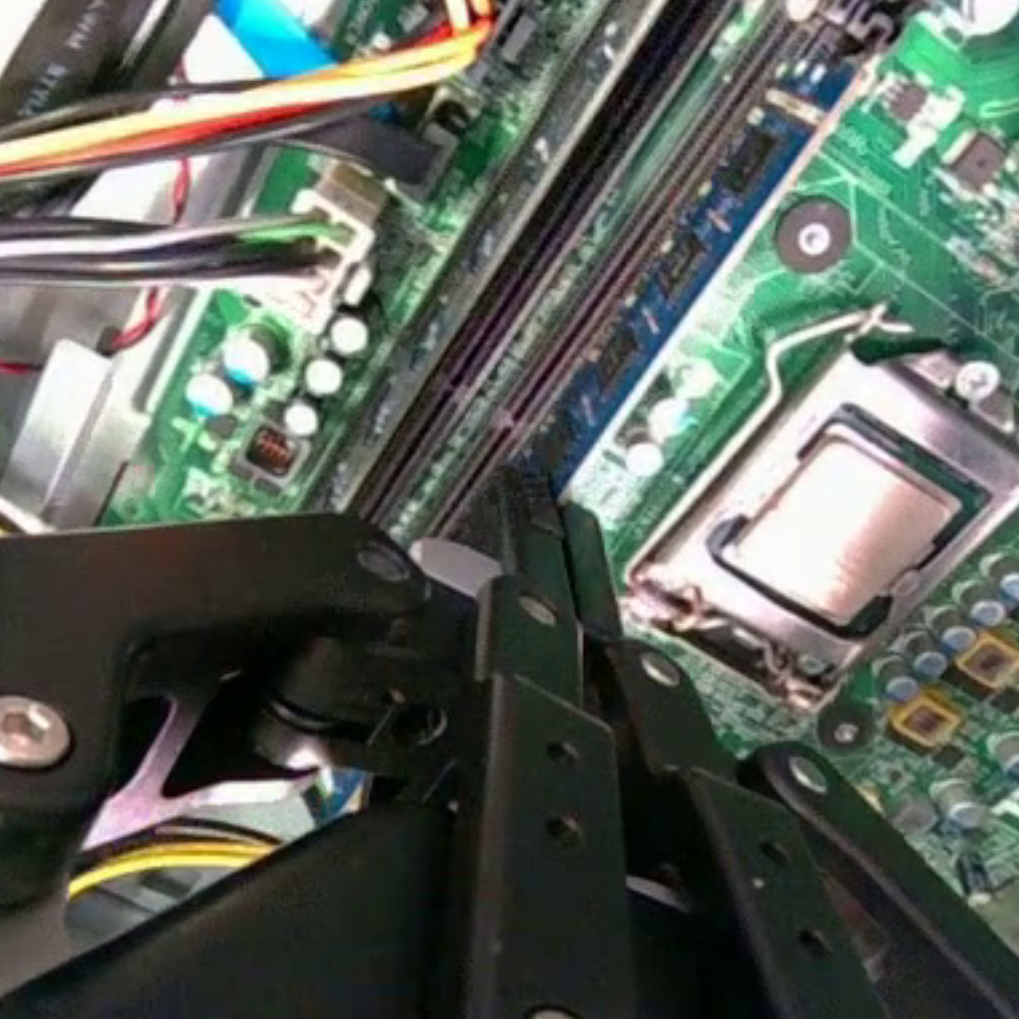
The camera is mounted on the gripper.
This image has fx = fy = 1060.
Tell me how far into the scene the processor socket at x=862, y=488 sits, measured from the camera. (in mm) ~188 millimeters
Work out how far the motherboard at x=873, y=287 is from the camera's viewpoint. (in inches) ~6.9 inches
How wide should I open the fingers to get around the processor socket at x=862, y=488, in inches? ~2.6 inches
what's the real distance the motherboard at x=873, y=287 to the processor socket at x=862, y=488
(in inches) ~1.4 inches
